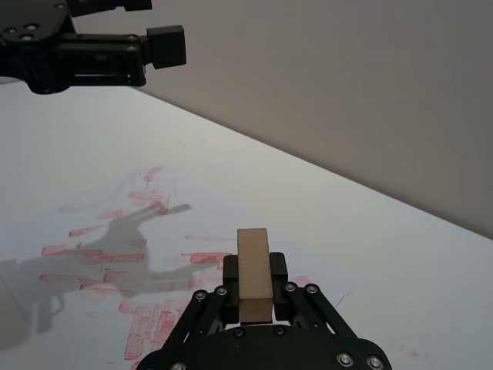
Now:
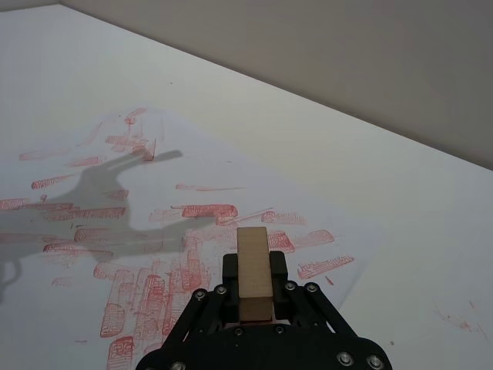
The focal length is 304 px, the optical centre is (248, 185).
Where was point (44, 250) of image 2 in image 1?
[80, 288]
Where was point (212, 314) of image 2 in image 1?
on the gripper
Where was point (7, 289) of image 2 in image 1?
[52, 320]
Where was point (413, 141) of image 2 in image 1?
[388, 197]
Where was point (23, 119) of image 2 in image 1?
[61, 176]
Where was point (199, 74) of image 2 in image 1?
[207, 135]
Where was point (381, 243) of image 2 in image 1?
[353, 287]
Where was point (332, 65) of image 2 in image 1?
[318, 132]
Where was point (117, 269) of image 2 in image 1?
[137, 305]
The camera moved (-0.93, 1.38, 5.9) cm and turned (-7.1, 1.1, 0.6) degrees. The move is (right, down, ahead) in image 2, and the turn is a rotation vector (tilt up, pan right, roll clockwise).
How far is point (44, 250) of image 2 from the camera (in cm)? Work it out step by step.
Same point in image 1: (80, 288)
Lens distortion: small
With the camera's turn undone = (80, 288) rotated by (7.1, -1.1, -0.6) degrees = (79, 250)
Shift in x = 79 - 44 = 35 px
Pixels from centre = 79 - 248 = -169 px
Depth = (focal length * move right - pixels from centre * move ahead) / shift = (304 * (-0.93) - (-169) * 5.9) / 35 = (-282.72 - (-997.1)) / 35 = 714.38 / 35 = 20.4 cm
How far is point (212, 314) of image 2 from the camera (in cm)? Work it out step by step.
Same point in image 1: it moves with the camera, so can't triangulate
Depth: about 13.1 cm
